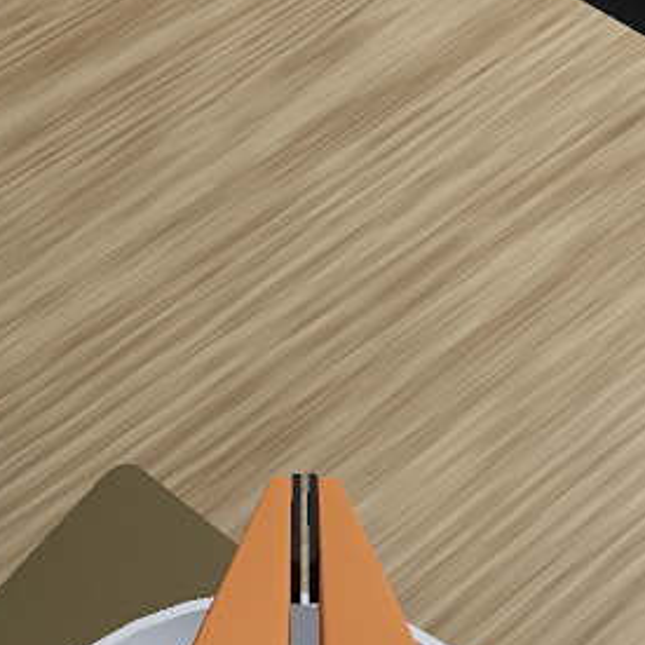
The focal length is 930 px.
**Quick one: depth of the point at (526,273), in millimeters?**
352mm

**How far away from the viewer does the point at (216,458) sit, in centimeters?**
32.9cm

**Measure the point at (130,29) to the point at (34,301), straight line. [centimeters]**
17.1cm

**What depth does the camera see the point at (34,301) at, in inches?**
15.1in

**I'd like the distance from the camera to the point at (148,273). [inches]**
15.1in

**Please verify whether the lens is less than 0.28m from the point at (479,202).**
no

